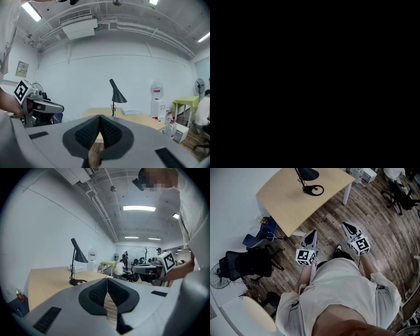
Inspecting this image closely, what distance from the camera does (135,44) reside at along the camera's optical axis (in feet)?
5.409

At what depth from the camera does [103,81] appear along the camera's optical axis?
4.842 feet

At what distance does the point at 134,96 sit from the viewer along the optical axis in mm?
1399

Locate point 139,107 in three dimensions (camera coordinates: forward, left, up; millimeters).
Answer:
(1351, -910, -608)

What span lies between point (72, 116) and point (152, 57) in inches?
118.84

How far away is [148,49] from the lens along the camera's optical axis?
1.620 m

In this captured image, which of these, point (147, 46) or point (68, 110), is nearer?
point (68, 110)

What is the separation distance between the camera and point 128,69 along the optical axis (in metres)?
1.509

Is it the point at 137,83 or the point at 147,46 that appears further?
the point at 147,46

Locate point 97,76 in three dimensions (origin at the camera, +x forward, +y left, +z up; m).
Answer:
(1.498, 0.200, 0.192)

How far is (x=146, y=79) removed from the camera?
1458 millimetres

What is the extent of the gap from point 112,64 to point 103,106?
1.112 meters

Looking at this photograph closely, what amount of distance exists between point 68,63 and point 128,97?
6.595 ft

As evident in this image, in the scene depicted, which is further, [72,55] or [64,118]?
[72,55]

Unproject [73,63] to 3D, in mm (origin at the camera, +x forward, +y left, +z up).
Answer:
(1582, 951, 620)

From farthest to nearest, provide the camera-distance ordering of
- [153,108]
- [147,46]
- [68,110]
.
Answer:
[147,46]
[68,110]
[153,108]

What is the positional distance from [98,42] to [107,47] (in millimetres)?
386

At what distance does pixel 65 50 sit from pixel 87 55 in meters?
0.927

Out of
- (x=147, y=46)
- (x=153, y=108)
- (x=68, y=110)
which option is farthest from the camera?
(x=147, y=46)

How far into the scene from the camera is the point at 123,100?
504 millimetres

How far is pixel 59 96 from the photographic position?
1.451 metres

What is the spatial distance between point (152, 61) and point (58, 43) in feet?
11.566

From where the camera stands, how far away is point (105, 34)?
5.760ft
